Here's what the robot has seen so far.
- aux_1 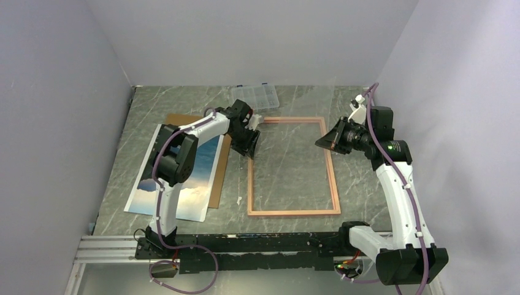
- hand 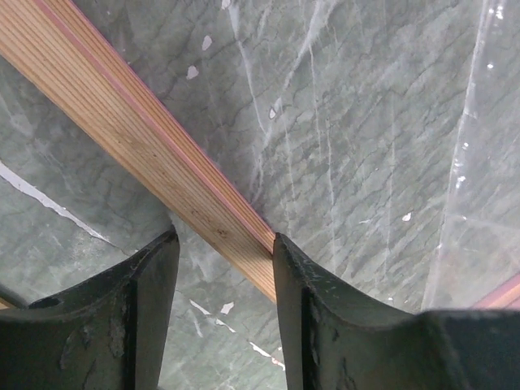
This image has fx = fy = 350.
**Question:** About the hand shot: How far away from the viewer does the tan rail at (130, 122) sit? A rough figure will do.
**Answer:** It's roughly 10 cm from the lens.

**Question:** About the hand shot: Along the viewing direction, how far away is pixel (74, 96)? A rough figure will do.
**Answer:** Pixel (74, 96) sits about 9 cm away.

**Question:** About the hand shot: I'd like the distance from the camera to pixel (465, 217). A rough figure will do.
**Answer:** Somewhere near 22 cm.

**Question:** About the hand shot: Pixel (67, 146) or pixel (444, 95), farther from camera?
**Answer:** Pixel (444, 95) sits farther back.

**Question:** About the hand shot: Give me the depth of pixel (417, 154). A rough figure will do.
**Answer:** I'd say 18 cm.

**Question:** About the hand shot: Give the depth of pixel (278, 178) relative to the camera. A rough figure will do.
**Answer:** Somewhere near 15 cm.

